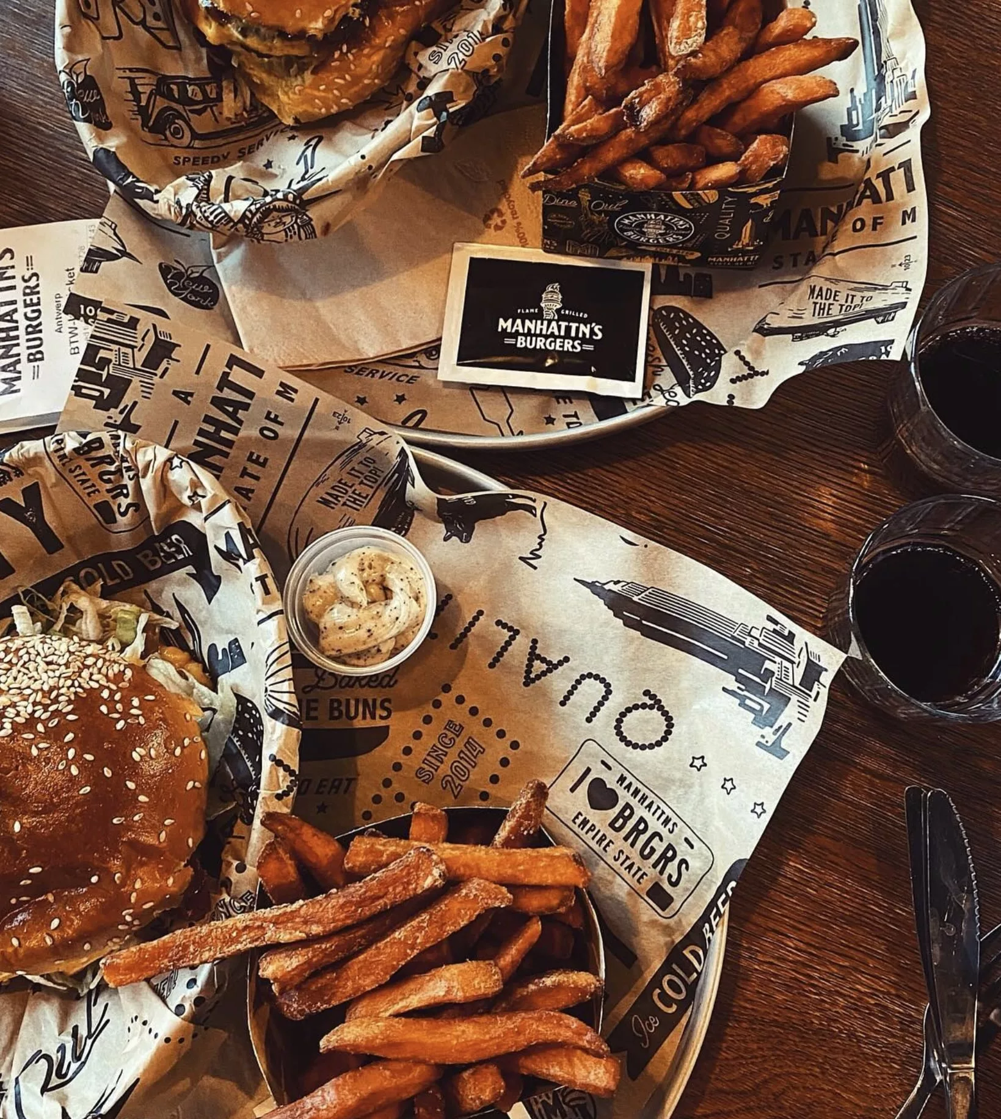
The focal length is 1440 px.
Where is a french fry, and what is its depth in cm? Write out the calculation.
Pixel: (278, 921)
Edges: (104, 975), (443, 871)
Span in pixels = √((443 - 104)² + (975 - 871)²) = 355 px
Real span ≈ 12.0 cm
Distance from the camera = focal length · real span / span in pixels = 1440 · 12.0 / 355 = 48.7 cm
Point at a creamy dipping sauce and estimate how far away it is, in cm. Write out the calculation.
Pixel: (366, 606)
Edges: (320, 633), (419, 574)
Span in pixels = √((419 - 320)² + (633 - 574)²) = 115 px
Real span ≈ 4.4 cm
Distance from the camera = focal length · real span / span in pixels = 1440 · 4.4 / 115 = 55.1 cm
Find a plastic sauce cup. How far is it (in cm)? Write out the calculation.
Pixel: (322, 564)
Edges: (298, 649), (399, 536)
Span in pixels = √((399 - 298)² + (649 - 536)²) = 152 px
Real span ≈ 5.9 cm
Distance from the camera = focal length · real span / span in pixels = 1440 · 5.9 / 152 = 55.9 cm
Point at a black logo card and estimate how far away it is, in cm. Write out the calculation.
Pixel: (546, 322)
Edges: (445, 309), (644, 333)
Span in pixels = √((644 - 445)² + (333 - 309)²) = 200 px
Real span ≈ 8.4 cm
Distance from the camera = focal length · real span / span in pixels = 1440 · 8.4 / 200 = 60.5 cm
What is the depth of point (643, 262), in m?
0.606
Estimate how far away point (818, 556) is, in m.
0.585
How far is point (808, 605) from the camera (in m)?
0.583
